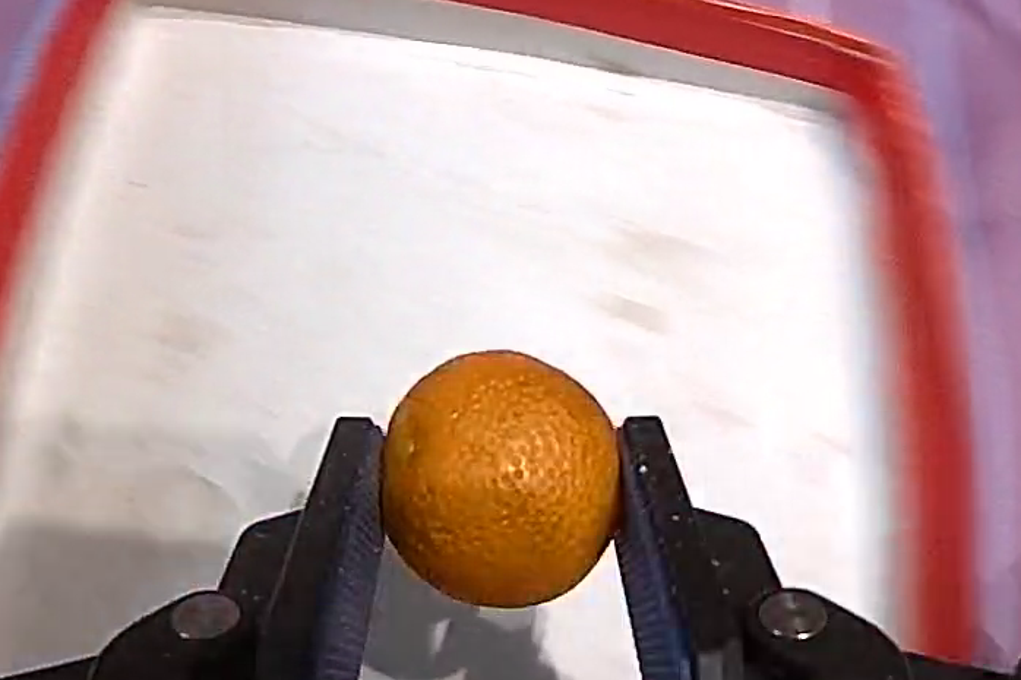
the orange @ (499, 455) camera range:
11 centimeters.
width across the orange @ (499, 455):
3 centimeters.
